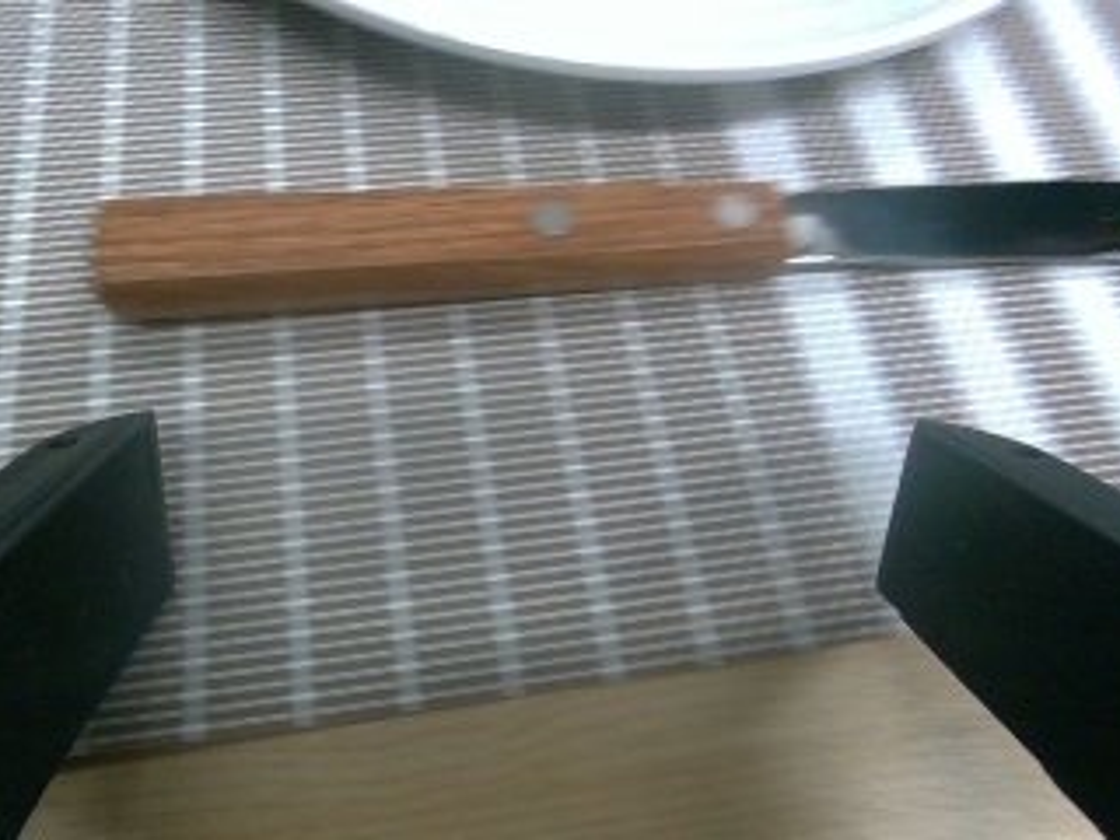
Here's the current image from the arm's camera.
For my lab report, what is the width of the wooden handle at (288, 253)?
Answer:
About 1.5cm
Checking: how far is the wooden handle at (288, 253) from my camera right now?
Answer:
About 10.2cm
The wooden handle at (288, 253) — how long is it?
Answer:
About 9.6cm
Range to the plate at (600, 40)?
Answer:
About 11.8cm
